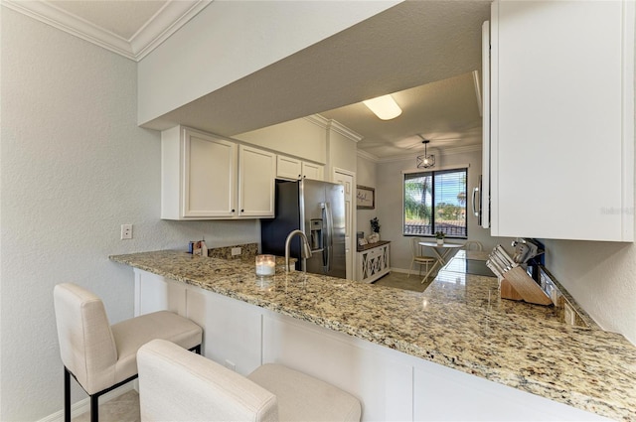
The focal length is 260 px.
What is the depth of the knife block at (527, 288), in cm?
120.7
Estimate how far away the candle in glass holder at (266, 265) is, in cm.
138.4
